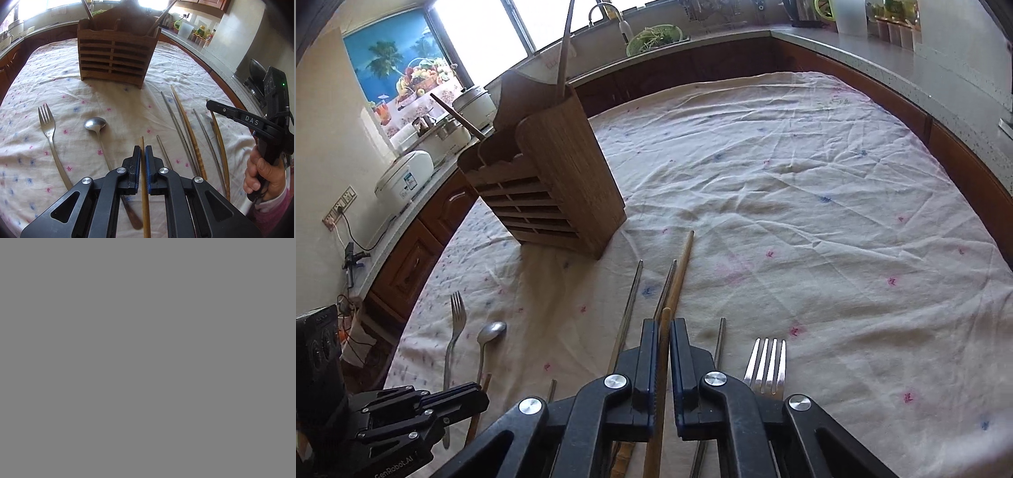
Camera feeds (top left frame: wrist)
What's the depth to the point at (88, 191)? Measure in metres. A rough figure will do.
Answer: 0.05
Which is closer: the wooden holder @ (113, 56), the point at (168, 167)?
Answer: point at (168, 167)
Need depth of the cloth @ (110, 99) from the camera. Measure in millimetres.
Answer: 204
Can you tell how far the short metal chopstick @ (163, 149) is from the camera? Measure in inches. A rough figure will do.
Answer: 7
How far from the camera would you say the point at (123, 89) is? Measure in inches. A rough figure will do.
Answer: 9
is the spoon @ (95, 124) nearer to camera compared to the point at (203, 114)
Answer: yes
